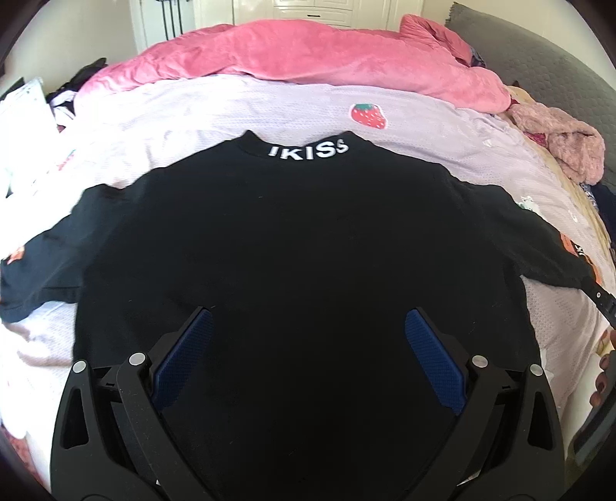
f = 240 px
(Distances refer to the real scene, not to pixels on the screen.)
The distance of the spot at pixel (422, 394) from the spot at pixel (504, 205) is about 27 cm.
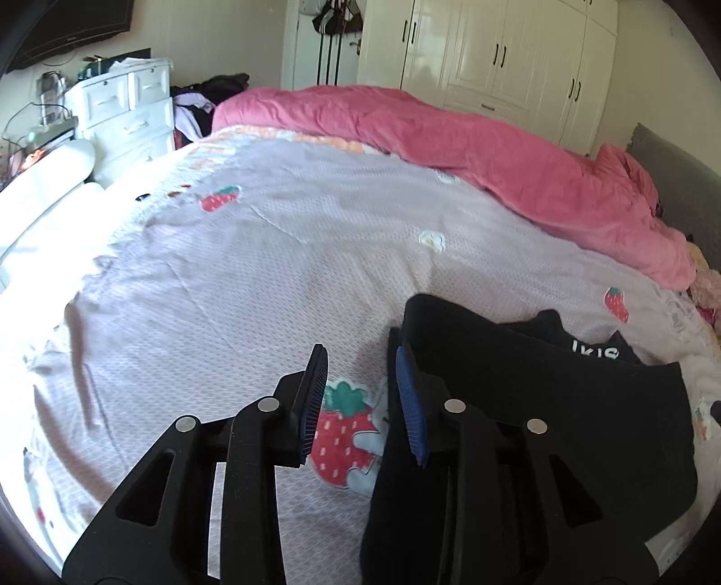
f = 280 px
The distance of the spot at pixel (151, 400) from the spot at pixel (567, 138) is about 314 cm.
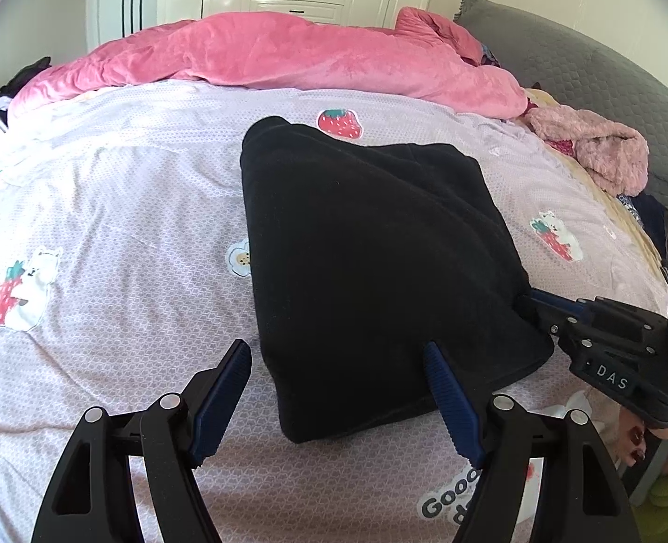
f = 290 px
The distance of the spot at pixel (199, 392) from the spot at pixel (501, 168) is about 46 cm.
